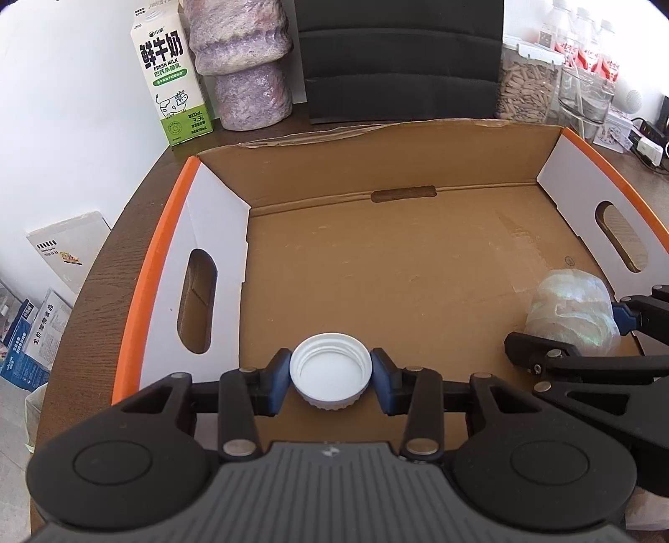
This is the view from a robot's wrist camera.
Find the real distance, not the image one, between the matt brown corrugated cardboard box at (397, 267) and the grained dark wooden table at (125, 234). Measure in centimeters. 27.9 centimeters
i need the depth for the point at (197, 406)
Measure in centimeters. 9.1 centimeters
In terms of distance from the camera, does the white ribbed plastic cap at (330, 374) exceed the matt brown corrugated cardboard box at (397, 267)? no
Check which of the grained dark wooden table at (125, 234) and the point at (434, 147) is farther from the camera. the grained dark wooden table at (125, 234)
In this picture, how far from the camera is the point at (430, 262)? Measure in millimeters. 214 millimeters
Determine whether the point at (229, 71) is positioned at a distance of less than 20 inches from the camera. yes
